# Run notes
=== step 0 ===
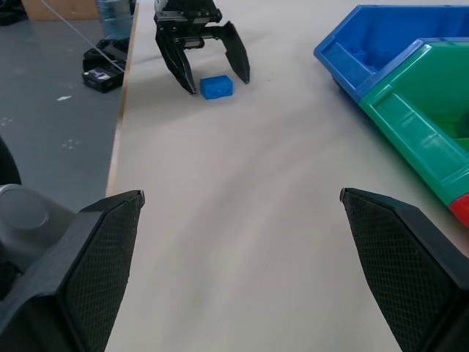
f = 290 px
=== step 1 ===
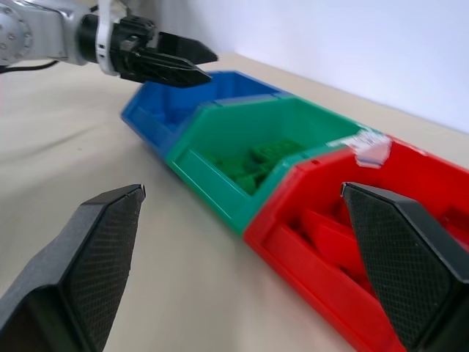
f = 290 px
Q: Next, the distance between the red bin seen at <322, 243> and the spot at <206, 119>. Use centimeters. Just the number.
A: 16.2
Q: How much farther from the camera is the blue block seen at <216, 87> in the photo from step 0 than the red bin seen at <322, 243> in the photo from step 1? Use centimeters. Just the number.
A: 10.6
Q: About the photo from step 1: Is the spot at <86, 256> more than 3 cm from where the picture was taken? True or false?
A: True
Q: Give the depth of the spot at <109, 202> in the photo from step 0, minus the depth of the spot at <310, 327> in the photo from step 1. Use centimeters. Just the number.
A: -9.9
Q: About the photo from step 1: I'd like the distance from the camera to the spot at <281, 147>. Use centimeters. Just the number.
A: 34.9
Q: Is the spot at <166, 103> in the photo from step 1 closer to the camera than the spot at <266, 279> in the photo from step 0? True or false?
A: False
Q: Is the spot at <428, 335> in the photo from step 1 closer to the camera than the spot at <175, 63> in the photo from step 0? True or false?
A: True
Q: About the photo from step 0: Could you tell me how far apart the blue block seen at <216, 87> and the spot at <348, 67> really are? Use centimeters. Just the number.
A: 13.4
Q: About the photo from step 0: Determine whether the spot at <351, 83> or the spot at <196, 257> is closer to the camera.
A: spot at <196, 257>
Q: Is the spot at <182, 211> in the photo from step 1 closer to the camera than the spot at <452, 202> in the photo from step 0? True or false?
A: False
